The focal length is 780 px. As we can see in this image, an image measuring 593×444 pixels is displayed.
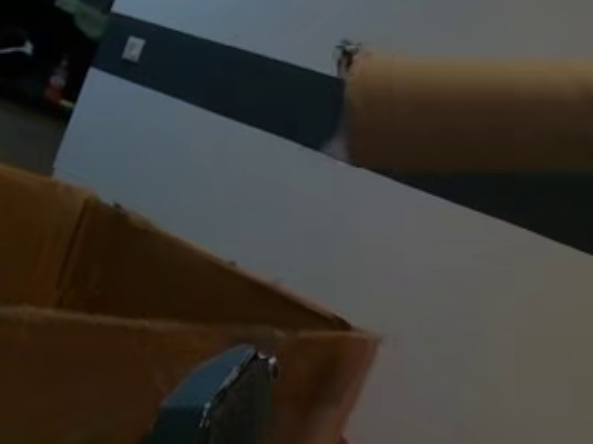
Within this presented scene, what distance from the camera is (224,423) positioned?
90 millimetres

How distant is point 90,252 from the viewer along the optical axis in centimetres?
60.7

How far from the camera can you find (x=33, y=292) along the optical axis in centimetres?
58.5

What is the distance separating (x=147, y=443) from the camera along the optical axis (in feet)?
0.273

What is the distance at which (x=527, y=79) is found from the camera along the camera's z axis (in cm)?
24.6

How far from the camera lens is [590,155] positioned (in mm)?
241

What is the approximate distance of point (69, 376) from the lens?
26.9 centimetres

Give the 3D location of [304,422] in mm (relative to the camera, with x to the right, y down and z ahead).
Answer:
(5, 110, 425)

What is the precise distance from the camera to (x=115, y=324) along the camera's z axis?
0.274 m

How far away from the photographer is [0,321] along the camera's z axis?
244 mm

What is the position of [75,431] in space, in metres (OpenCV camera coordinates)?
(-0.076, 0.073, 0.279)
